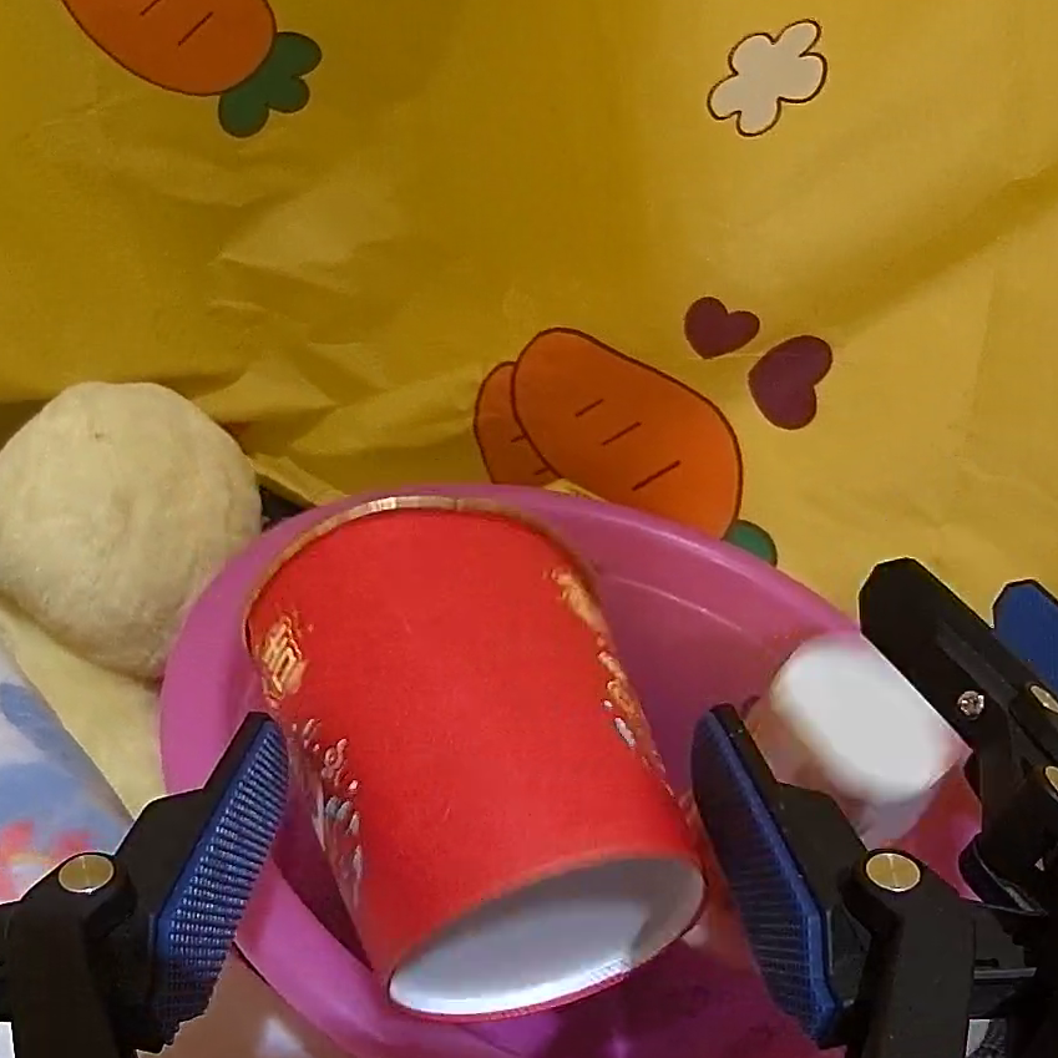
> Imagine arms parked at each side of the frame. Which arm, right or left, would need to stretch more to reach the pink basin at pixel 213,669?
right
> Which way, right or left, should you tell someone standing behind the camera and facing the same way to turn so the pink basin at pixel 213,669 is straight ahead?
left
